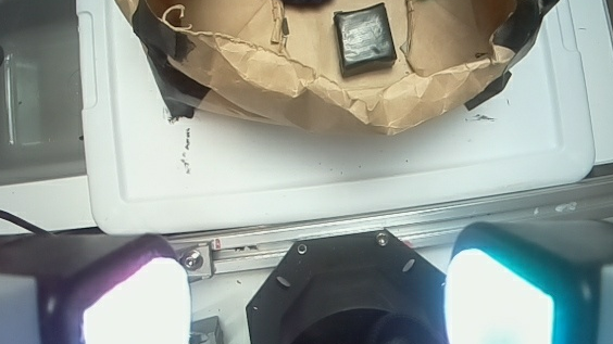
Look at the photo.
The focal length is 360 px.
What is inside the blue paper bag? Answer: The bag is brown; a black block is inside.
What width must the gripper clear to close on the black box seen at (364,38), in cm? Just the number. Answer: 4.0
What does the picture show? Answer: A gripper's view of an open brown paper bag with a small black block inside, resting on a white plastic surface beside a metal rail.
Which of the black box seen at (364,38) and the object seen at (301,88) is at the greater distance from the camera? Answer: black box
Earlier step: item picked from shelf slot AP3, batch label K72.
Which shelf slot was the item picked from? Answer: Shelf slot AP3.
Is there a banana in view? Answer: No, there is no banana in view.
